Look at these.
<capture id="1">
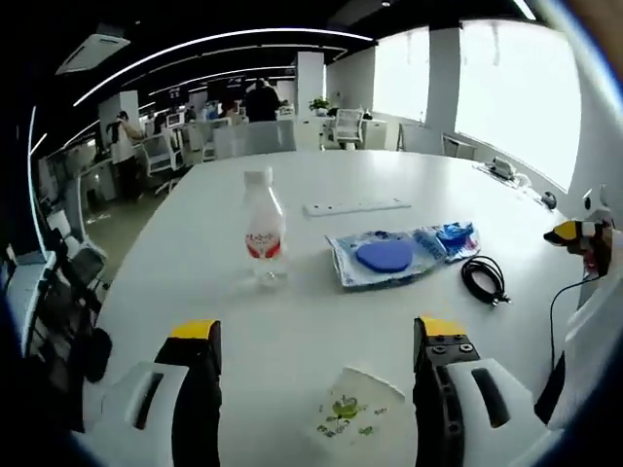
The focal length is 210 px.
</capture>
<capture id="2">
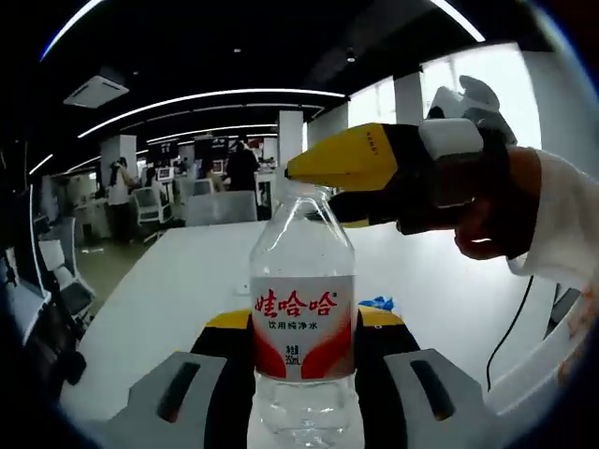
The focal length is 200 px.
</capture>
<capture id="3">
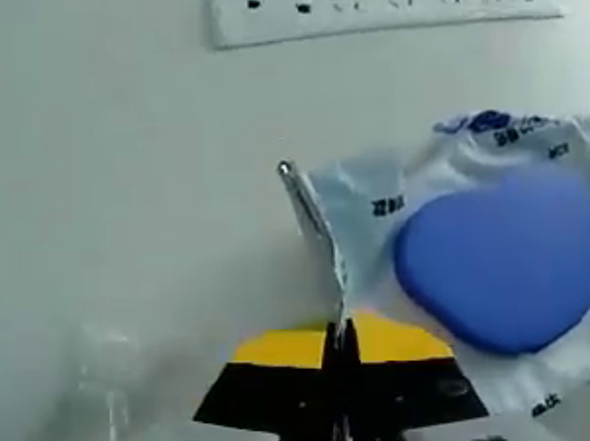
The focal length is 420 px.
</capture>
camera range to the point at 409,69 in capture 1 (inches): 98.4
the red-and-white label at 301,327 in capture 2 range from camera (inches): 3.0
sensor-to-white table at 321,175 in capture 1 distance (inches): 26.7
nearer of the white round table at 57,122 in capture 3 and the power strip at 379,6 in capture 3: white round table
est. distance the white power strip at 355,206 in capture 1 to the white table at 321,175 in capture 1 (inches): 9.1
